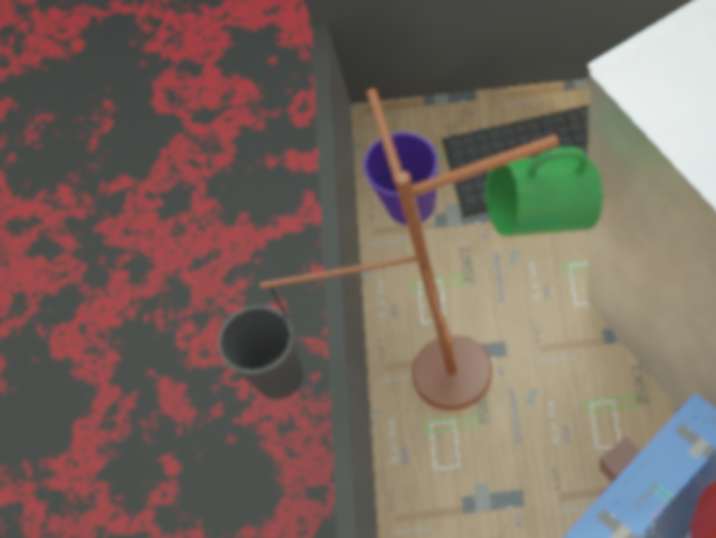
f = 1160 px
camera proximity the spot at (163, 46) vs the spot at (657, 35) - The spot at (657, 35).
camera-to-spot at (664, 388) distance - 1.44 metres.
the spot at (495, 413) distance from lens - 1.48 metres.
